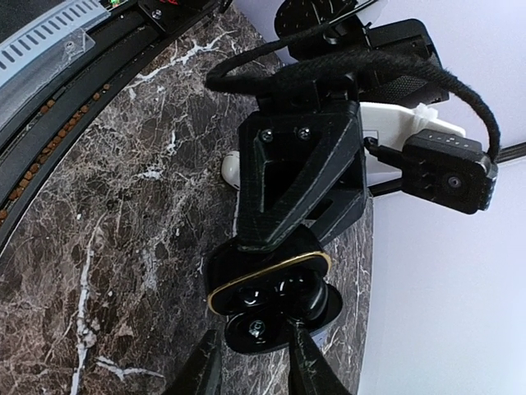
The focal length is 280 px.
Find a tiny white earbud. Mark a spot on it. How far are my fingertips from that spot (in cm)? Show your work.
Where the fingertips would meet: at (256, 341), depth: about 9.4 cm
Tiny white earbud: at (231, 162), depth: about 34.4 cm
Ahead = object depth - fingertip depth = 34.4 - 9.4 = 25.0 cm
Right of the fingertips: about -3.0 cm
Down from the fingertips: about -9.6 cm
Straight-line distance = sqrt(ahead^2 + right^2 + down^2) = sqrt(25.0^2 + (-3.0)^2 + (-9.6)^2) = 26.9 cm
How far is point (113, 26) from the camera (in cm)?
25.9
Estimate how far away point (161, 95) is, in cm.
30.2
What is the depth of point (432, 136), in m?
0.13
